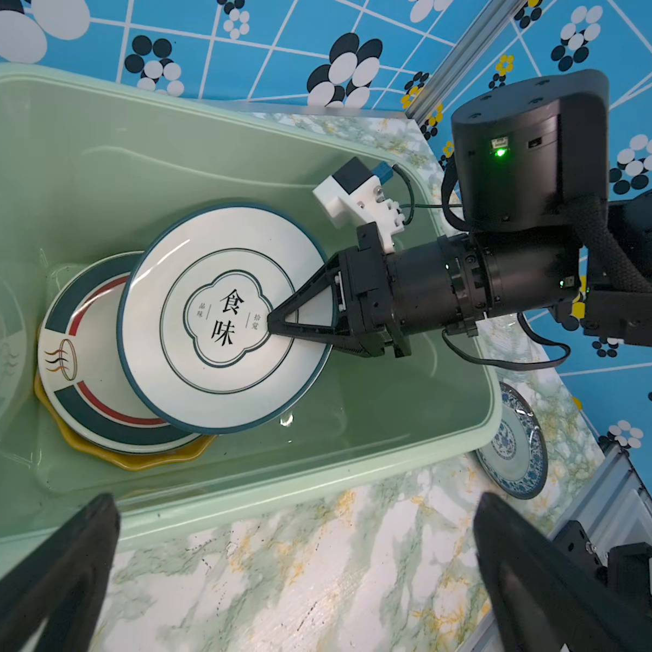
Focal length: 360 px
the cream plate @ (x=219, y=374) left-right relation to gripper = Left.
fingertip plane to the plastic bin @ (x=74, y=161) = 9 inches.
the plastic bin @ (x=74, y=161) lateral position vs fingertips = Left: 6 inches.
tool tip to the yellow scalloped plate @ (x=132, y=463) along axis = 6 inches.
the cream plate @ (x=219, y=374) z distance from camera = 12 inches.
